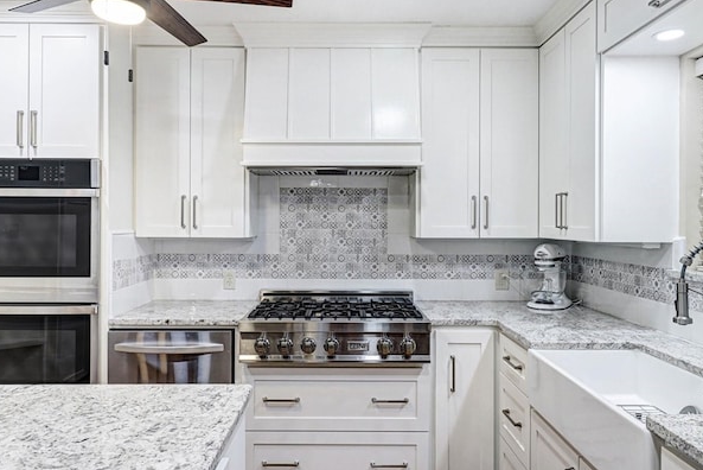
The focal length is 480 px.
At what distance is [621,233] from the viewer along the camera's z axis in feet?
6.78

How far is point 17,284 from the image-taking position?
91.4 inches

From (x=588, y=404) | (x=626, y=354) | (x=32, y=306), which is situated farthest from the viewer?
(x=32, y=306)

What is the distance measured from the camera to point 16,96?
7.73ft

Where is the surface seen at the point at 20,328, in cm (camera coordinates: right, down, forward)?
(-161, 45, 232)

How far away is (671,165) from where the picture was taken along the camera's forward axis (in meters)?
2.06

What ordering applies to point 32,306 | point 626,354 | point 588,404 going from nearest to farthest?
point 588,404 → point 626,354 → point 32,306

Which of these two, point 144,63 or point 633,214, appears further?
point 144,63

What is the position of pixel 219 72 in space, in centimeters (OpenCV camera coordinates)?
(-74, -91, 270)

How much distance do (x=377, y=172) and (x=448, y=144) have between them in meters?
0.43

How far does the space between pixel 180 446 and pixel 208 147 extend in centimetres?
205

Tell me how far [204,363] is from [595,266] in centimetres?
215

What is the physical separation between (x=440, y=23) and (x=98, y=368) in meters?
2.54

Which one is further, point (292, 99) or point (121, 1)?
point (292, 99)

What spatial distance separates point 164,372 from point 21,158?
1261mm

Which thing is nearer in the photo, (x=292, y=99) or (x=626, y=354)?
(x=626, y=354)

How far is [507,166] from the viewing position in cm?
273

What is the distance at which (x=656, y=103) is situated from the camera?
2058 millimetres

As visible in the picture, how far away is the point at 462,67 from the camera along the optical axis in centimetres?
271

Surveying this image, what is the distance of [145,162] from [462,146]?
179cm

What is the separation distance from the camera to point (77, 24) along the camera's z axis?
93.5 inches

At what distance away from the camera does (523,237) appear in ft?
9.01

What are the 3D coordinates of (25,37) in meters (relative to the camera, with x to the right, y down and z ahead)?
(-1.62, -0.98, 2.36)
